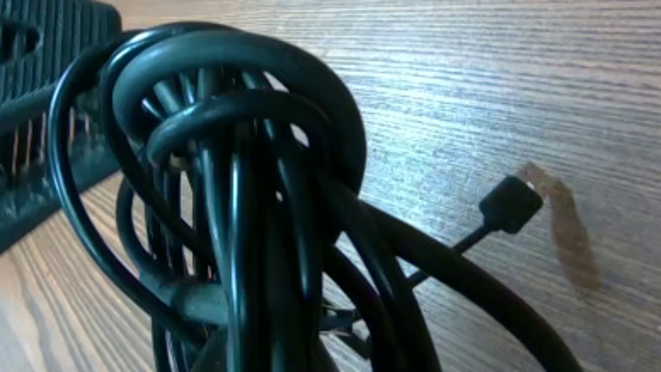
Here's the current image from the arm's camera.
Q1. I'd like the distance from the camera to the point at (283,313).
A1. 76 mm

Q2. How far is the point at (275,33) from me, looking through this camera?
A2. 341 mm

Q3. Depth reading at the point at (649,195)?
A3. 180 mm

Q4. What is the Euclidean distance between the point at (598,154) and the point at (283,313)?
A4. 154 mm

